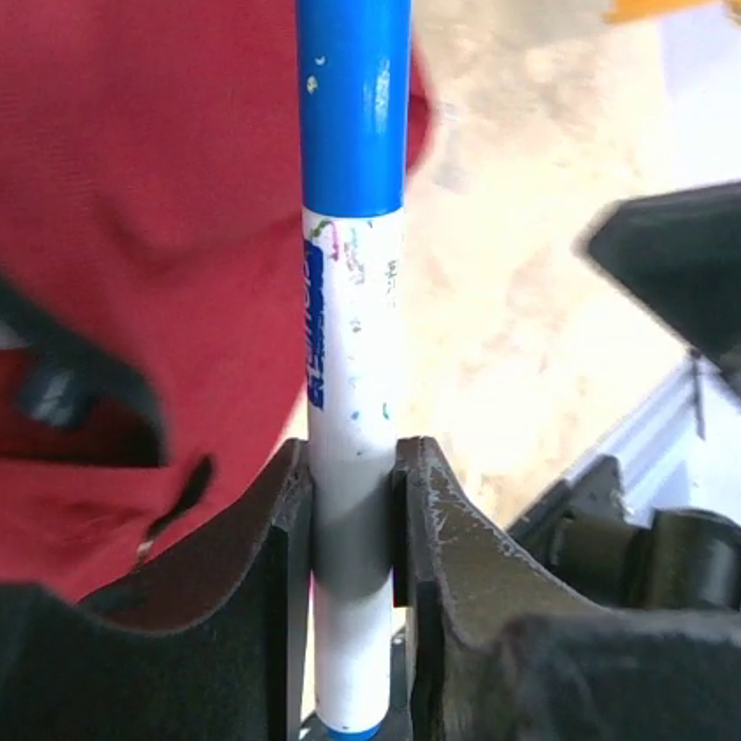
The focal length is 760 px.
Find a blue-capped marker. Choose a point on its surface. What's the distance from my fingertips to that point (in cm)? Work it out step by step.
Where the fingertips would meet: pixel (368, 454), depth ≈ 14.8 cm
Blue-capped marker: pixel (352, 7), depth ≈ 9.3 cm
Ahead = object depth - fingertip depth = 9.3 - 14.8 = -5.5 cm
Right of the fingertips ≈ 0.1 cm
Down from the fingertips ≈ -6.5 cm
Total distance = sqrt(ahead^2 + right^2 + down^2) = sqrt((-5.5)^2 + 0.1^2 + (-6.5)^2) = 8.5 cm
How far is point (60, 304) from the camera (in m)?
0.14
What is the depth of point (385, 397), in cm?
12.0
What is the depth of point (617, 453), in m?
0.64
